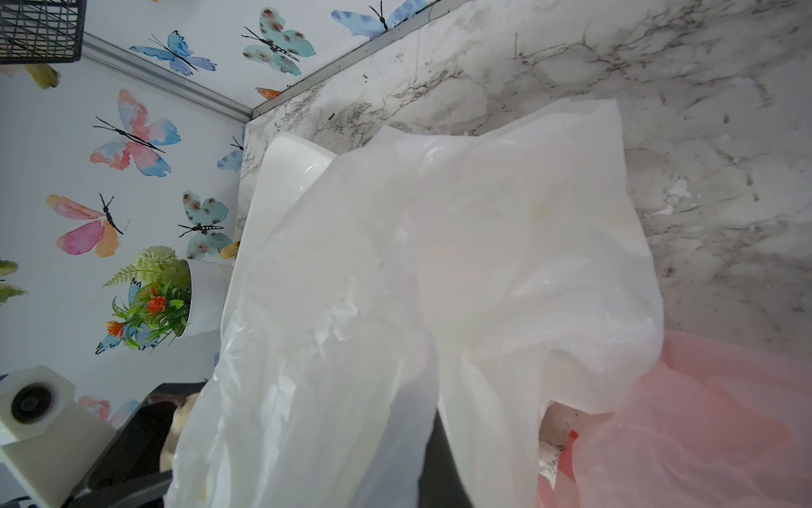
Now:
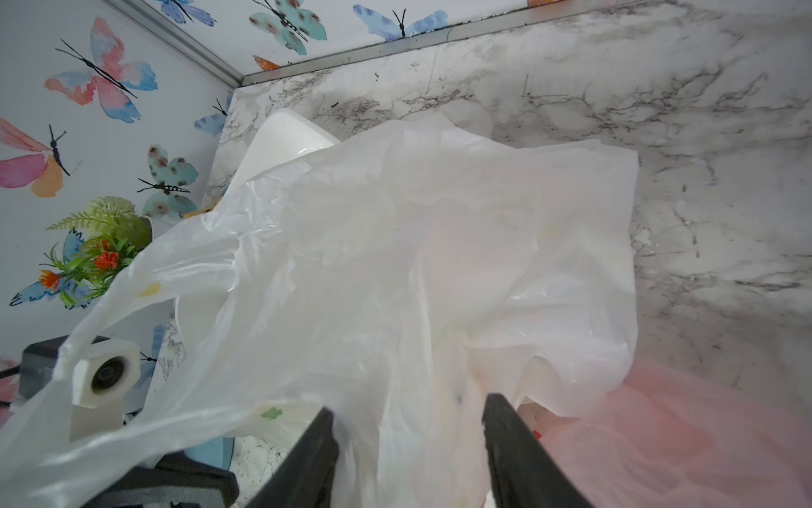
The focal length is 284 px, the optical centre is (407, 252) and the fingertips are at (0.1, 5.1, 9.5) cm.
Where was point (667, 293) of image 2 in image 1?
[721, 251]
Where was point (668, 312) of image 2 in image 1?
[725, 275]
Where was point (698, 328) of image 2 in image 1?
[769, 289]
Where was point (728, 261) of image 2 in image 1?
[800, 199]
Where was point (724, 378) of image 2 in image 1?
[807, 348]
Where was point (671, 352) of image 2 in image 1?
[736, 323]
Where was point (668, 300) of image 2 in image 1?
[722, 260]
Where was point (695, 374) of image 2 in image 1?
[765, 348]
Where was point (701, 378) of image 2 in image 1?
[771, 352]
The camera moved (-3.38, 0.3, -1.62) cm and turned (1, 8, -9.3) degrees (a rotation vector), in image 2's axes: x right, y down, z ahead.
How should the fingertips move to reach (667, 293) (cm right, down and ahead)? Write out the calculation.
In image 1: (721, 251)
Lens distortion: small
Corrected for the turn = (721, 251) rotated by (-1, -8, 9.3) degrees = (641, 297)
Disparity in x = 641 - 667 = -26 px
Pixels from centre = 641 - 407 = 234 px
Depth = (focal length * move right - pixels from centre * move ahead) / disparity = (284 * (-3.38) - 234 * (-1.62)) / (-26) = (-959.92 - (-379.08)) / (-26) = -580.84 / (-26) = 22.3 cm
Right of the camera: about 20.4 cm
Down from the camera: about 3.0 cm
Offset = (right, down, depth) - fingertips = (20.4, 3.0, 22.3) - (0.1, 5.1, 9.5) = (20.3, -2.1, 12.8) cm
Would the fingertips close on that exact spot? no
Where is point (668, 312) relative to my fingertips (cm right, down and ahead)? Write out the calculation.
In image 1: (725, 275)
Lens distortion: small
Corrected for the turn = (725, 275) rotated by (-1, -8, 9.3) degrees = (641, 319)
Disparity in x = 641 - 668 = -27 px
Pixels from centre = 641 - 407 = 234 px
Depth = (focal length * move right - pixels from centre * move ahead) / disparity = (284 * (-3.38) - 234 * (-1.62)) / (-27) = (-959.92 - (-379.08)) / (-27) = -580.84 / (-27) = 21.5 cm
Right of the camera: about 19.7 cm
Down from the camera: about 4.3 cm
Offset = (right, down, depth) - fingertips = (19.7, 4.3, 21.5) - (0.1, 5.1, 9.5) = (19.6, -0.8, 12.0) cm
Would the fingertips close on that exact spot? no
